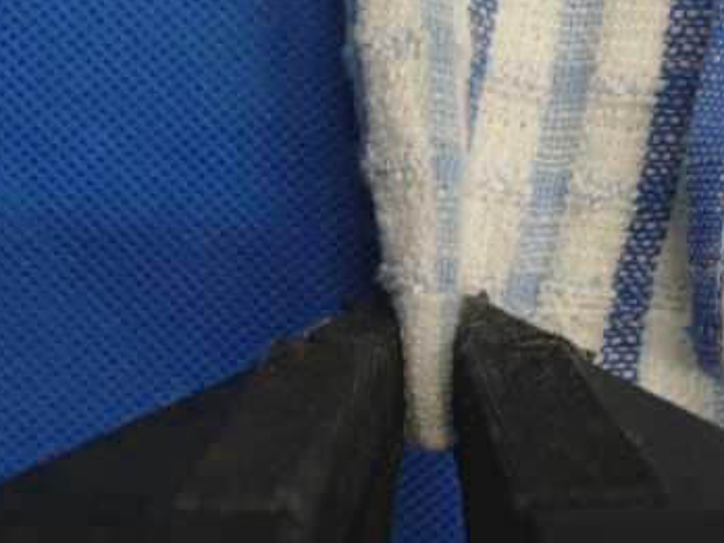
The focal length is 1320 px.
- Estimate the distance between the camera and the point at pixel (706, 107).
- Around 6.6 inches.
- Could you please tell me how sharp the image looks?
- Somewhat soft and blurry
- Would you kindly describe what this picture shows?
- Two dark gripper fingers are closed around a fold of striped cream and blue woven cloth, with a blue textured surface behind it.
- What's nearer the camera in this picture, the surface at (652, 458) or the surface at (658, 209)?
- The surface at (652, 458) sits closer.
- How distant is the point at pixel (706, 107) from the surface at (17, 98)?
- Best guess: 3.5 inches.
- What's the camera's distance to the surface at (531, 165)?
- The surface at (531, 165) sits about 6.8 inches away.
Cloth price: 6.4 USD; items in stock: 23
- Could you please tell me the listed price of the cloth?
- 6.4 USD
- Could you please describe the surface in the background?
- It is a blue surface with a fine, dotted texture.
